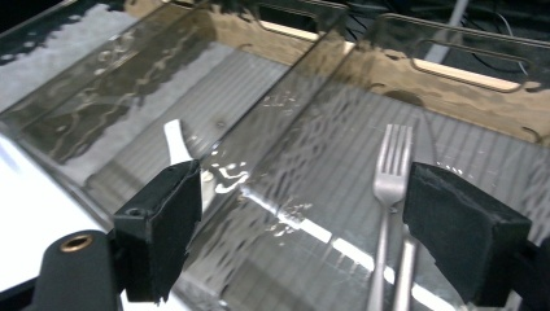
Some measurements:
Depth of the fork located at (391, 175) from the viewer? Give it in inches. Round it. Format: JSON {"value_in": 9}
Could you estimate how far pixel (182, 40) is from the camera? Give it in inches. Round it. Format: JSON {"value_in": 14}
Check if pixel (232, 55) is closer to camera than pixel (94, 71). Format: JSON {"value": false}
